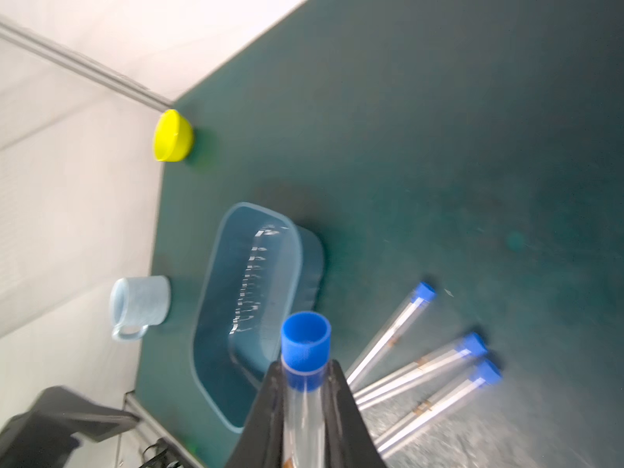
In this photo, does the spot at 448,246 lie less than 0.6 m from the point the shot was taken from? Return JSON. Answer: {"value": true}
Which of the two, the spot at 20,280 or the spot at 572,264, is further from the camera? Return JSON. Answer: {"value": "spot at 20,280"}
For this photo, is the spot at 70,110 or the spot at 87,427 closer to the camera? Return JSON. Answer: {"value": "spot at 87,427"}
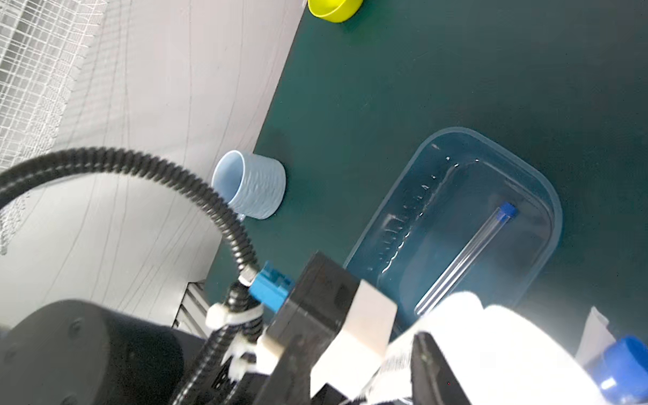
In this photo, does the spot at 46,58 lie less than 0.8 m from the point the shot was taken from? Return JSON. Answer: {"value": true}
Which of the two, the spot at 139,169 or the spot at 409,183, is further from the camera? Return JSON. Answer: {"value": "spot at 409,183"}
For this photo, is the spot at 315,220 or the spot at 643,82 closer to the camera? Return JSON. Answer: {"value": "spot at 643,82"}
